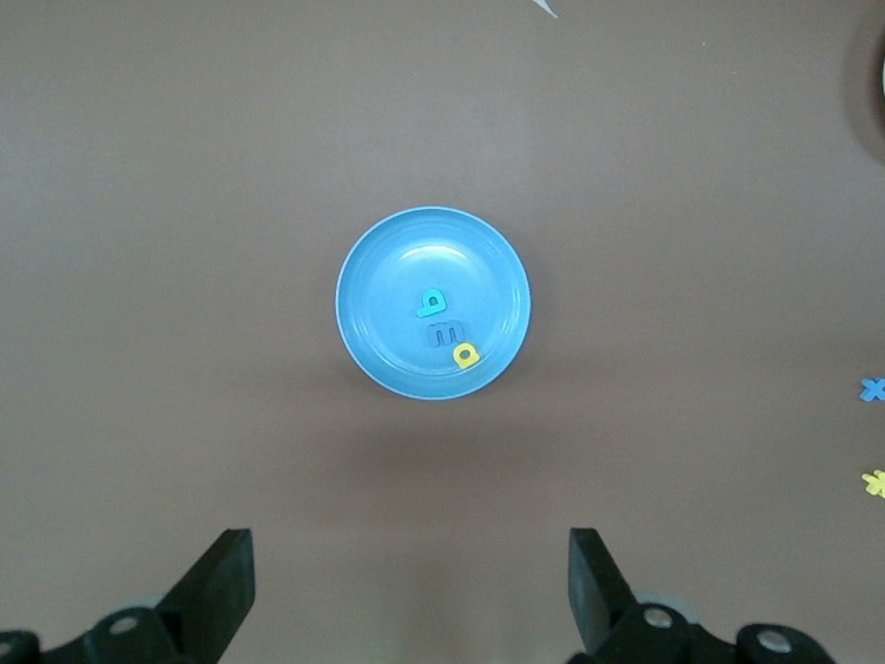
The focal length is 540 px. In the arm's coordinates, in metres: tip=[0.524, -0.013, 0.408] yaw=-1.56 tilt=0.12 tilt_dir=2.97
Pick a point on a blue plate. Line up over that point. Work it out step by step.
Blue plate: pixel (432, 296)
Spot straight below the gripper: (444, 318)
Offset right in the picture ≈ -0.013 m
Offset up in the picture ≈ 0.023 m
Picture right, in the arm's axes = (cos(yaw), sin(yaw)) = (cos(-1.56), sin(-1.56)) = (0.011, -1.000)
Picture up, in the arm's axes = (-sin(yaw), cos(yaw)) = (1.000, 0.011)
Move = offset right × picture right + offset up × picture up = -0.013 × (0.011, -1.000) + 0.023 × (1.000, 0.011) = (0.023, 0.013) m
Goal = tip + move = (0.524, -0.013) + (0.023, 0.013) = (0.547, 0.000) m
Length of the move = √(0.023² + 0.013²) = 0.026 m
Lined up already (within 0.02 m)? 0.026 ≥ 0.02, so no
